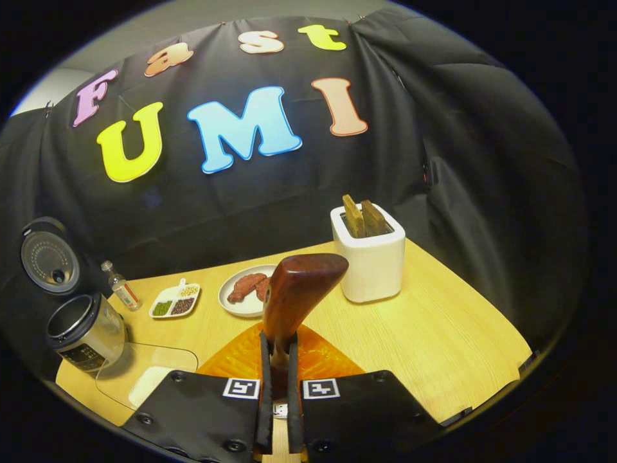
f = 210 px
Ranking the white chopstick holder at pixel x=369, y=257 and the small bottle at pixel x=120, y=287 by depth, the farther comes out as the small bottle.
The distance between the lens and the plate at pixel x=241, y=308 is 17.3 inches.
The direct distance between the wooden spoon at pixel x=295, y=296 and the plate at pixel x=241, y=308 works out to 16.8 inches.
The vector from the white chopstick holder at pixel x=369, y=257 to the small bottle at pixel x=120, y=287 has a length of 26.6 inches.
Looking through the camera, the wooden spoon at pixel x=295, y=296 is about 3.2 inches away.
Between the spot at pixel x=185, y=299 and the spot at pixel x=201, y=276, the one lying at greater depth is the spot at pixel x=201, y=276.
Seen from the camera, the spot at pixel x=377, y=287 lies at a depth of 15.0 inches.
